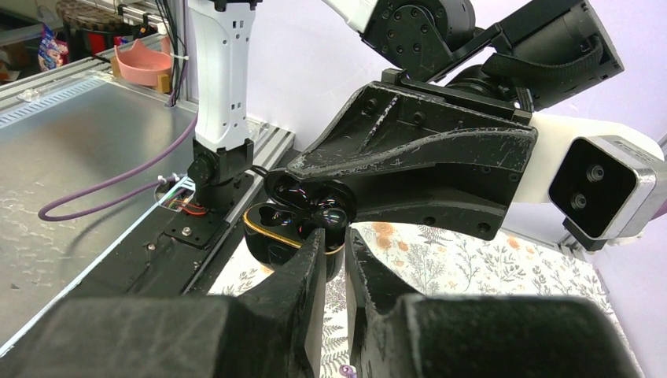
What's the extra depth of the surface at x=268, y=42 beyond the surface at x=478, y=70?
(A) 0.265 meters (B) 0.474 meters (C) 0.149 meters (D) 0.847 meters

(B)

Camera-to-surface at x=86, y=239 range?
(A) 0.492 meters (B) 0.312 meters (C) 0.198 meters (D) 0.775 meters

(A)

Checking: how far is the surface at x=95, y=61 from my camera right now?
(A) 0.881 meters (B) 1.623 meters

(A)

